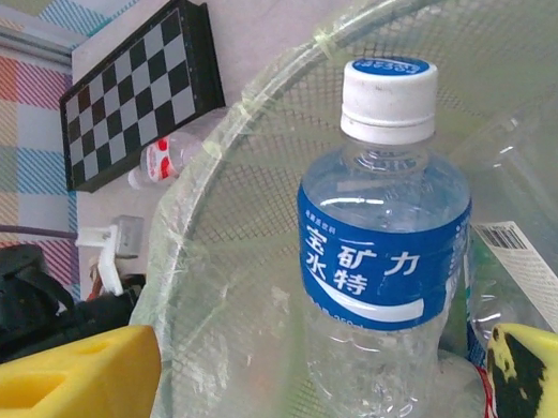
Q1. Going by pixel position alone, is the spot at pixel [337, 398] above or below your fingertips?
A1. below

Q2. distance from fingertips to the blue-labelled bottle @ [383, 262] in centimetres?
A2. 5.0 centimeters

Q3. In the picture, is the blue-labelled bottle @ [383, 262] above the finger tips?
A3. yes

